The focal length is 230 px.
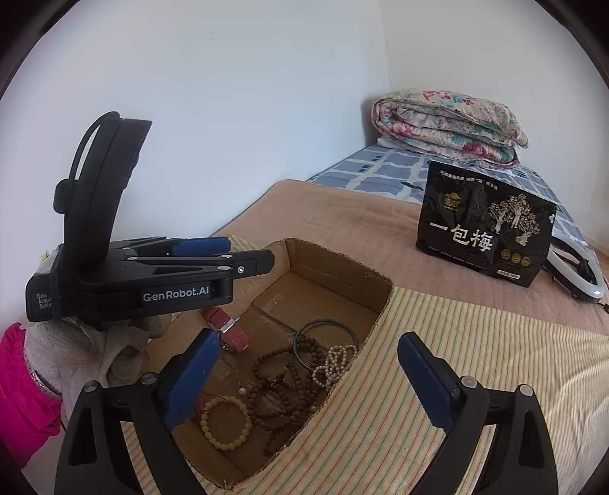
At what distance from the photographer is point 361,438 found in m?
0.172

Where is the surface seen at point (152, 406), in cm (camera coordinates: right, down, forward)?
(-4.7, 4.4, 5.1)

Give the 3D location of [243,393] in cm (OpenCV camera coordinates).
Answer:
(-6.5, 13.5, 21.4)

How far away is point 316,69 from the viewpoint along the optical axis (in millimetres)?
568

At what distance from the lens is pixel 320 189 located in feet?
1.882

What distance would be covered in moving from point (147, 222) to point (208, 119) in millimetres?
239

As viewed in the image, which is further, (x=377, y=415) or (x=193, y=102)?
(x=193, y=102)

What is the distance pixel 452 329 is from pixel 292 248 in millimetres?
240

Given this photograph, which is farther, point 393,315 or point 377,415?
point 393,315

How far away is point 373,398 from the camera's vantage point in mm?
202

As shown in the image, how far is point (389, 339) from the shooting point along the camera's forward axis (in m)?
0.254

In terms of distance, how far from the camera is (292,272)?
0.348m

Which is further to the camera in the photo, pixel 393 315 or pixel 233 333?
pixel 393 315

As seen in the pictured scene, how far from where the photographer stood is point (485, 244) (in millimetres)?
287

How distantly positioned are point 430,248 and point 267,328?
0.288 meters

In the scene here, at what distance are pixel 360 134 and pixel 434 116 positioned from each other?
0.365m

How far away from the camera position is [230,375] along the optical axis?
23.4cm
